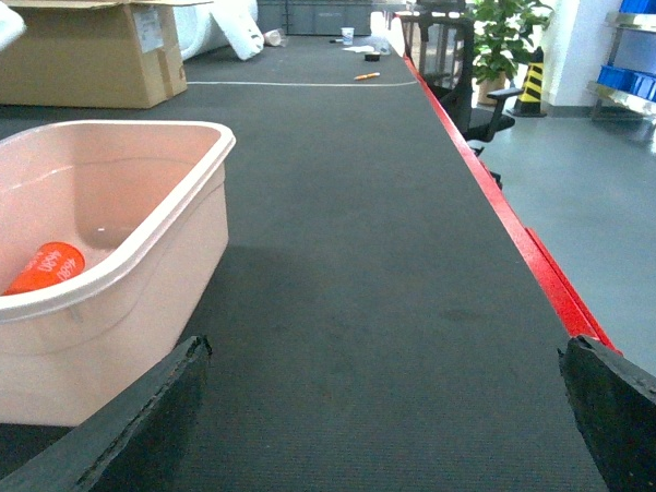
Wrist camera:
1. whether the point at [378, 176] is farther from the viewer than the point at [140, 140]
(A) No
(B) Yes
B
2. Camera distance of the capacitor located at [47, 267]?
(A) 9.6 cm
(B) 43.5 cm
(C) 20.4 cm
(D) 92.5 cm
B
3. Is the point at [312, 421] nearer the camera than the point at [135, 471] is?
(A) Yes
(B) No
B
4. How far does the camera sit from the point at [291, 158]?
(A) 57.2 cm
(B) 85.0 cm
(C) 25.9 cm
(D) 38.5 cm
B
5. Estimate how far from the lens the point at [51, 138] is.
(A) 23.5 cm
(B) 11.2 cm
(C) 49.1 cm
C
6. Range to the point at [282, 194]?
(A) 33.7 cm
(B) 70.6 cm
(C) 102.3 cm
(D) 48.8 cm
B
